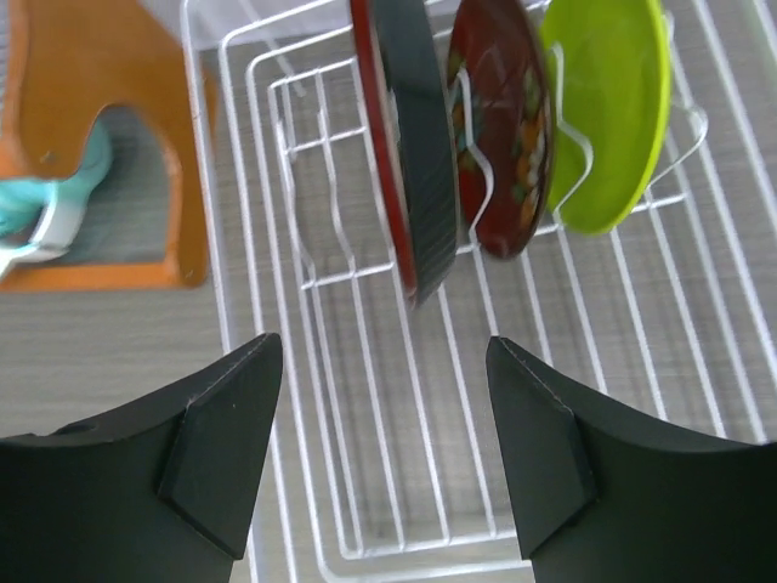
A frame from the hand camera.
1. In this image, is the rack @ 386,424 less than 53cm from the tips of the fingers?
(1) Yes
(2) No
(1) Yes
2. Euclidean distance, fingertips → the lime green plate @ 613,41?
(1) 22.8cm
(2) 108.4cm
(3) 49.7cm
(1) 22.8cm
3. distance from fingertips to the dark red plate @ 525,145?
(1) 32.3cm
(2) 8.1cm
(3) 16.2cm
(3) 16.2cm
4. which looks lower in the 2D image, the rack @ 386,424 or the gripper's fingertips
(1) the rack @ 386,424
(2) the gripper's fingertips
(1) the rack @ 386,424
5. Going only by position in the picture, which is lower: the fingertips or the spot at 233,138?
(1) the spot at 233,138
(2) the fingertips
(2) the fingertips
